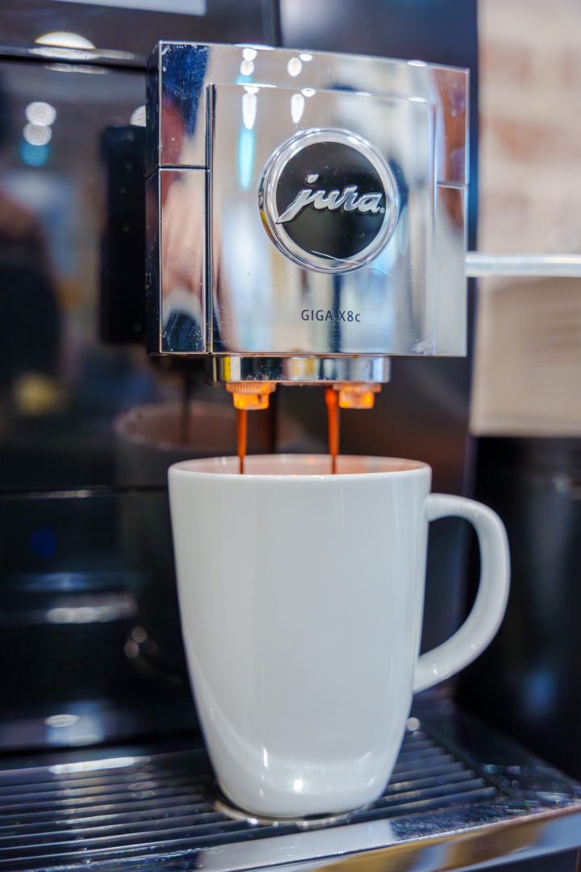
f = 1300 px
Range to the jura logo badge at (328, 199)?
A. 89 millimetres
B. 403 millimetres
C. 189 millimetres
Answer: B.
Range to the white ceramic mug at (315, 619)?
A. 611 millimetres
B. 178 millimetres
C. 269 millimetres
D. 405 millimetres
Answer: D.
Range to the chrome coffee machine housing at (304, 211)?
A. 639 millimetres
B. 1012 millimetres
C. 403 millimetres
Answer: C.
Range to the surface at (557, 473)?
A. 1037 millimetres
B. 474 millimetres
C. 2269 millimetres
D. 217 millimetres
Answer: B.
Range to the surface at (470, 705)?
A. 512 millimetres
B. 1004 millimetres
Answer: A.
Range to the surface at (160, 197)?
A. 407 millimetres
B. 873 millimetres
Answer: A.
